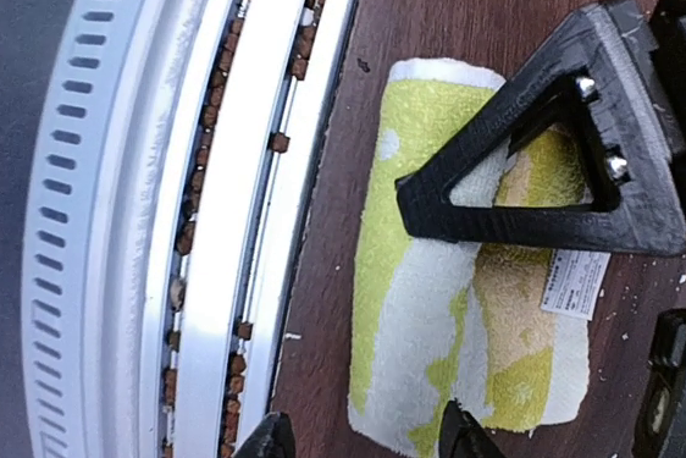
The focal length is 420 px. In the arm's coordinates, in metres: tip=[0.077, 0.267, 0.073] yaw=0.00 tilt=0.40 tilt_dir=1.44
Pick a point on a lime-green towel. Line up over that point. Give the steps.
Lime-green towel: at (451, 324)
Going straight down, the gripper lands at: (361, 378)
Gap right in the image ≈ 0.027 m
Gap up in the image ≈ 0.020 m
Image right, in the arm's axes = (cos(yaw), sin(yaw)) = (cos(0.00), sin(0.00)) = (1.000, 0.000)
Image up, in the arm's axes = (-sin(yaw), cos(yaw)) = (0.000, 1.000)
Move = gap right × image right + gap up × image up = 0.027 × (1.000, 0.000) + 0.020 × (0.000, 1.000) = (0.027, 0.020) m
Goal = tip + move = (0.077, 0.267) + (0.027, 0.020) = (0.104, 0.287) m
Length of the move = √(0.027² + 0.020²) = 0.034 m
Lined up before the move (within 0.02 m)? 0.034 ≥ 0.02, so no
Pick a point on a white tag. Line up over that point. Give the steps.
White tag: at (576, 275)
Going straight down, the gripper lands at: (361, 378)
Gap right in the image ≈ 0.084 m
Gap up in the image ≈ 0.028 m
Image right, in the arm's axes = (cos(yaw), sin(yaw)) = (cos(0.00), sin(0.00)) = (1.000, 0.000)
Image up, in the arm's axes = (-sin(yaw), cos(yaw)) = (0.000, 1.000)
Move = gap right × image right + gap up × image up = 0.084 × (1.000, 0.000) + 0.028 × (0.000, 1.000) = (0.084, 0.028) m
Goal = tip + move = (0.077, 0.267) + (0.084, 0.028) = (0.161, 0.295) m
Length of the move = √(0.084² + 0.028²) = 0.089 m
Lined up before the move (within 0.02 m)? 0.089 ≥ 0.02, so no
